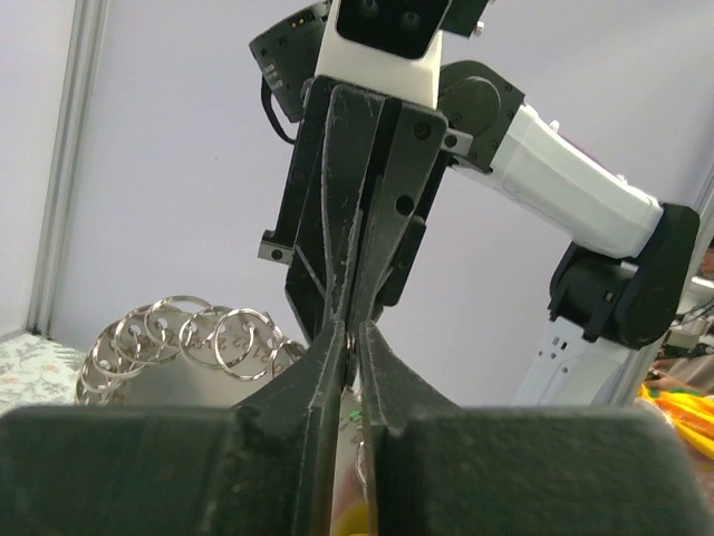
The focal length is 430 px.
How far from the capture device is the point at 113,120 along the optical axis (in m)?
0.741

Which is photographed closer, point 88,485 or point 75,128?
point 88,485

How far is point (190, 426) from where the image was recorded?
0.111ft

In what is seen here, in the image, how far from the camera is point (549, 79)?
2.190ft

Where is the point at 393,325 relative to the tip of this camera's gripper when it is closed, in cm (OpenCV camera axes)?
(6.3, 7.3, 61.9)

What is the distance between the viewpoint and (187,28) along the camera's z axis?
2.309ft

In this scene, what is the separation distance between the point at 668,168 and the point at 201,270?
796mm

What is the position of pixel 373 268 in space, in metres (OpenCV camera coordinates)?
(0.005, -0.002, 0.173)

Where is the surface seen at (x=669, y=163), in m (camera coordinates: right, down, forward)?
(0.490, -0.174, 0.677)

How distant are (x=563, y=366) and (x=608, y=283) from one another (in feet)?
0.285

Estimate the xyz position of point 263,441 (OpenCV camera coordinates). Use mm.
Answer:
(-9, 17, 43)

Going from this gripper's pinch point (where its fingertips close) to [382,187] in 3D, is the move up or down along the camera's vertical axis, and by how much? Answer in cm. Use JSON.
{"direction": "up", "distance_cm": 5.5}

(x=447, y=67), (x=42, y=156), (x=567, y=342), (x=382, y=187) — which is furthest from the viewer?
(x=42, y=156)

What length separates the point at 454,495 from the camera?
0.032 m

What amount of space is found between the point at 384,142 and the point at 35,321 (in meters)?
0.881

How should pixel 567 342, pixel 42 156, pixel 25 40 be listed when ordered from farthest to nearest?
pixel 42 156 > pixel 25 40 > pixel 567 342

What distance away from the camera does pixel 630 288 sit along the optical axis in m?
0.372

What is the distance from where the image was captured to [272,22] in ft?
2.264

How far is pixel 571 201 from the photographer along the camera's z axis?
1.134 feet

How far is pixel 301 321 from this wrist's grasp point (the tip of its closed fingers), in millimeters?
56

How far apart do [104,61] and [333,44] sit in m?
0.730

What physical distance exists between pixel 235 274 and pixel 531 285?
1.689 ft

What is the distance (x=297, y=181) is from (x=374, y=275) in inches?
2.44

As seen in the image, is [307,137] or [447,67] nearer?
[307,137]

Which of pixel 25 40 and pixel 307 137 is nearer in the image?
pixel 307 137

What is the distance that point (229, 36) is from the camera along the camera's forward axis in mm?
701

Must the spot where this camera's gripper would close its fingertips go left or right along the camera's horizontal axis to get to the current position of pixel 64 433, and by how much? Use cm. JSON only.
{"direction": "left", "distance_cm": 1.9}
